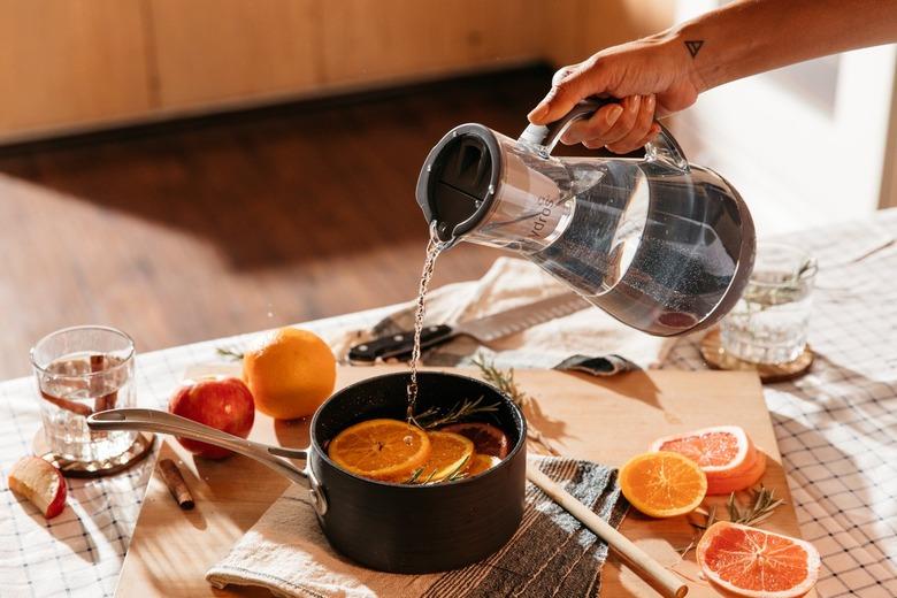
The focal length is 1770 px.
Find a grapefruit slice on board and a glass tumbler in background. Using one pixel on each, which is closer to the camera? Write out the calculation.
Grapefruit slice on board: at (757, 561), depth ≈ 130.6 cm
Glass tumbler in background: at (84, 389), depth ≈ 144.6 cm
Compare the depths: 130.6 < 144.6
Closer to the camera: grapefruit slice on board
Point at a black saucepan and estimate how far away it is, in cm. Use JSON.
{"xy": [374, 503], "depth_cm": 126.9}
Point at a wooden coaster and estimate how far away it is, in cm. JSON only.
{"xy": [96, 466], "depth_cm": 145.6}
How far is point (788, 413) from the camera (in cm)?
155.3
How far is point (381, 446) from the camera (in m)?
1.340
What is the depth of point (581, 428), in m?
1.507
